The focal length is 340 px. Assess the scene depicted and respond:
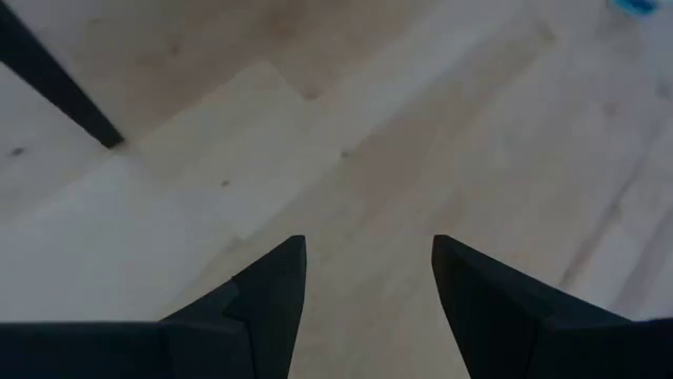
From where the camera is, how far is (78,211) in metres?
0.194

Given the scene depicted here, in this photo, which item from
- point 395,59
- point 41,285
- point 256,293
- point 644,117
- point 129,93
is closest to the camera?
point 256,293

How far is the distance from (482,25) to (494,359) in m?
0.318

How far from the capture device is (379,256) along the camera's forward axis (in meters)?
0.235

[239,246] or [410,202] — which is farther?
[410,202]

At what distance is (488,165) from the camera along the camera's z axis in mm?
276

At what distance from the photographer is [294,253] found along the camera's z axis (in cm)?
9.0

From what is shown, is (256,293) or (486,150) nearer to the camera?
(256,293)

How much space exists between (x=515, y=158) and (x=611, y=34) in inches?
8.02

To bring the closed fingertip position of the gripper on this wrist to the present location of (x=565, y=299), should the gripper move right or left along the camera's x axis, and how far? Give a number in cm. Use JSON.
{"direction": "right", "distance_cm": 3.3}

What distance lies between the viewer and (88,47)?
0.707 ft

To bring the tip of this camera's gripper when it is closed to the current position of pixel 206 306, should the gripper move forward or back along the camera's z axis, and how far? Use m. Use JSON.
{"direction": "back", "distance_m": 0.047}

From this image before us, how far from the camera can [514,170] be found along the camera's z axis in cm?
28.1

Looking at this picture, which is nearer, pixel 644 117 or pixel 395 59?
pixel 395 59

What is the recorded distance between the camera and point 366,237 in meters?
0.236

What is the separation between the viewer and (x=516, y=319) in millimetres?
63

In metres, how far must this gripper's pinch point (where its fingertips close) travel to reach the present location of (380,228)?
0.132

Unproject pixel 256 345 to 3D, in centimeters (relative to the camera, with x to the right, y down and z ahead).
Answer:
(-1.5, 2.8, 6.3)

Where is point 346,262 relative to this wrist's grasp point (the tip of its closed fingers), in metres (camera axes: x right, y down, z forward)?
(-0.005, 0.028, 0.118)

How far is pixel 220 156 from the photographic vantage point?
0.729ft

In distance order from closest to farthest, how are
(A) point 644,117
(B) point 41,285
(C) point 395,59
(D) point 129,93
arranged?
(B) point 41,285 → (D) point 129,93 → (C) point 395,59 → (A) point 644,117

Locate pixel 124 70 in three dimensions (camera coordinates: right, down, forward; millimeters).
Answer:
(-139, -79, 218)

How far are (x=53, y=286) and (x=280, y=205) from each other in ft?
0.430

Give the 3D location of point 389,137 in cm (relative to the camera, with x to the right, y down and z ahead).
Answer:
(3.8, -4.2, 25.8)

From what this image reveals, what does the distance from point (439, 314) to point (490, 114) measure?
171mm

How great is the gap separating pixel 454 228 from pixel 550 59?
20.3cm

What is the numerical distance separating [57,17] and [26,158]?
9.4 cm
